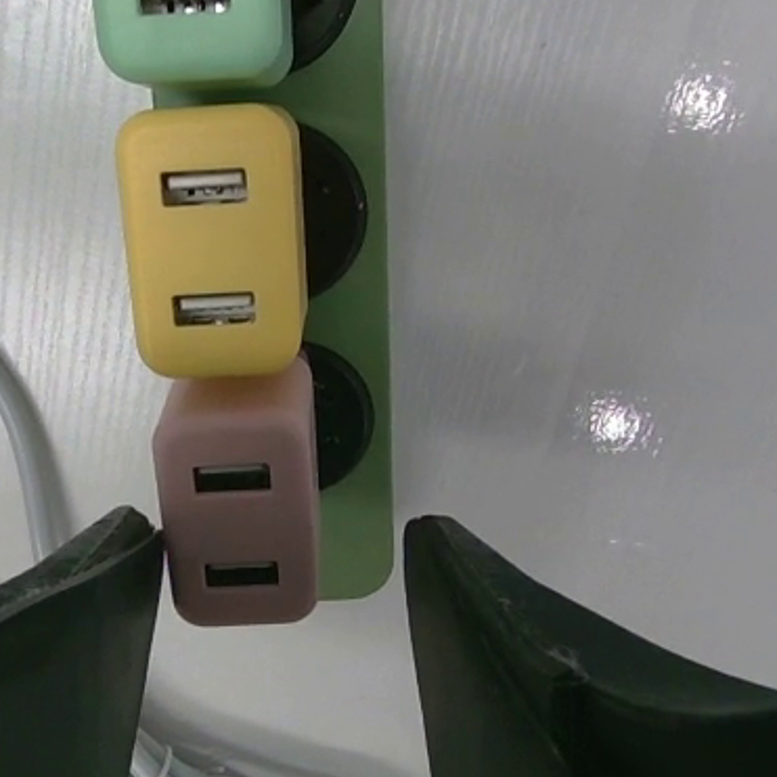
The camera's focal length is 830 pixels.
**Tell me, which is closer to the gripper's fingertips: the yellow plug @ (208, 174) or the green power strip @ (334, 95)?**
the yellow plug

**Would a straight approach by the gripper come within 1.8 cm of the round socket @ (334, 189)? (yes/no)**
no

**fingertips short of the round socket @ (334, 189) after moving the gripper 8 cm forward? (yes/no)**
no

